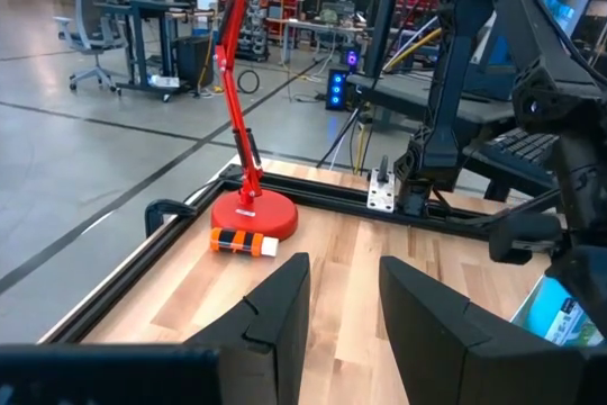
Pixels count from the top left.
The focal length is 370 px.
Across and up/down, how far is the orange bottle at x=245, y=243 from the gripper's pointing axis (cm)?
Go 11.0 cm left and 18.0 cm down.
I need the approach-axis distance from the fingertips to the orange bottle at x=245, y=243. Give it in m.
Still 0.389 m.
